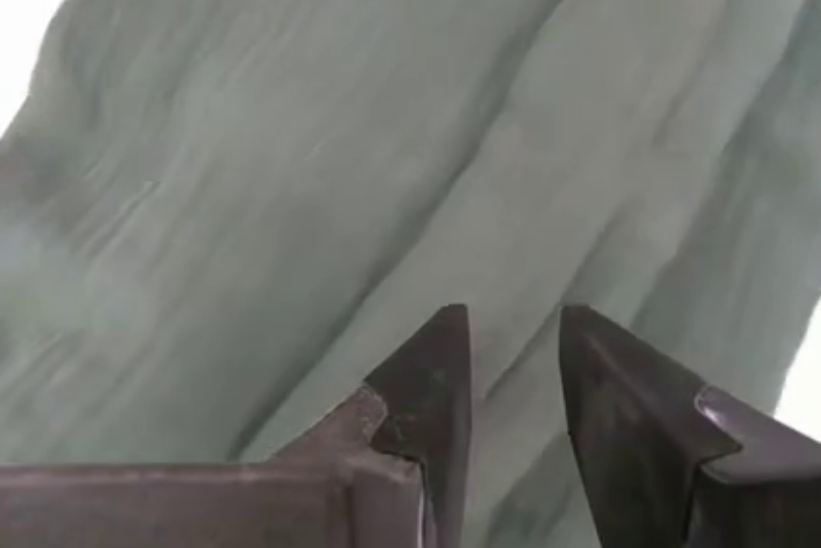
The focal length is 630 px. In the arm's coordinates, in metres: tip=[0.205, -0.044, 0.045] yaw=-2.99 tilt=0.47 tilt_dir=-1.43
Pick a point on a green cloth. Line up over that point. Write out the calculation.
Green cloth: pixel (498, 90)
Where the gripper would land: (493, 326)
Error right in the image ≈ 0.001 m
Error up in the image ≈ 0.057 m
Image right, in the arm's axes = (cos(yaw), sin(yaw)) = (cos(-2.99), sin(-2.99)) = (-0.989, -0.151)
Image up, in the arm's axes = (-sin(yaw), cos(yaw)) = (0.151, -0.989)
Move = error right * image right + error up * image up = 0.001 * (-0.989, -0.151) + 0.057 * (0.151, -0.989) = (0.008, -0.057) m
New position = tip + move = (0.205, -0.044) + (0.008, -0.057) = (0.213, -0.101) m
Length of the move = sqrt(0.008^2 + (-0.057)^2) = 0.058 m
Lined up to begin with (within 0.02 m)? 0.058 >= 0.02, so no
